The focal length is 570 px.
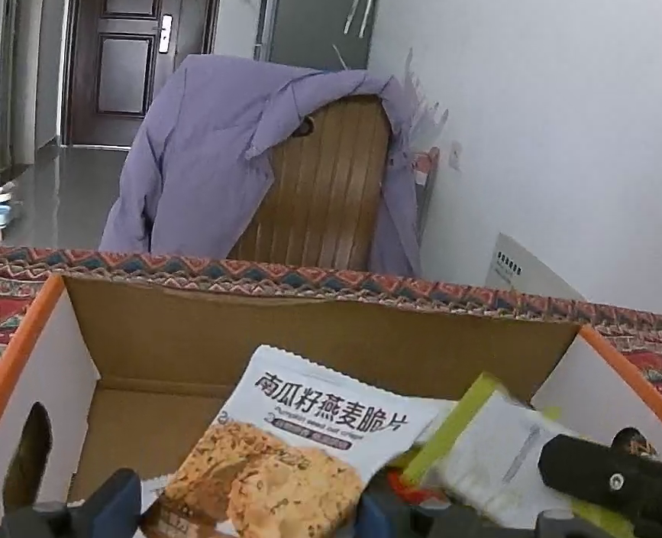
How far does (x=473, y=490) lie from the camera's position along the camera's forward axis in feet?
0.634

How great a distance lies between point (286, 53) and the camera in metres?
2.827

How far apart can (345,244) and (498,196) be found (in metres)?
0.675

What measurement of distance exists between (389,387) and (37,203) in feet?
9.951

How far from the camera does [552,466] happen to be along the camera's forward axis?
181 millimetres

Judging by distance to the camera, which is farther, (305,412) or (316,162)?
(316,162)

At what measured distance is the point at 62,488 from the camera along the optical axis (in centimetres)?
21.8

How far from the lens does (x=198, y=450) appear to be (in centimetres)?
14.6

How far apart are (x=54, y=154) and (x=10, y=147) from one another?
0.580 meters

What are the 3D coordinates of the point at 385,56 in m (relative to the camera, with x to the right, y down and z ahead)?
(0.282, -1.018, 2.611)

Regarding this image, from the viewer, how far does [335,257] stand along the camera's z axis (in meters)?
1.118

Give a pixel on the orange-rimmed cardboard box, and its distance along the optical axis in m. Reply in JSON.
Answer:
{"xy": [7, 383], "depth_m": 0.188}

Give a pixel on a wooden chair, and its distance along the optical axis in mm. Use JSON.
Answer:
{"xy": [312, 176], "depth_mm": 1069}

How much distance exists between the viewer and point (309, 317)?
1.043ft

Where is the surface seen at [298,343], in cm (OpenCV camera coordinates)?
(-1.8, 4.2, 32.2)

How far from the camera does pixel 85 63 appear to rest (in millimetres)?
4058

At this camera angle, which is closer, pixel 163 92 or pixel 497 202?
pixel 163 92

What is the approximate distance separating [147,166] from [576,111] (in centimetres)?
97.4

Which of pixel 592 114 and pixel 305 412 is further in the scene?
pixel 592 114

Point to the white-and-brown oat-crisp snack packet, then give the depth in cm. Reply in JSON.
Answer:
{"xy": [289, 467], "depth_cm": 14.1}
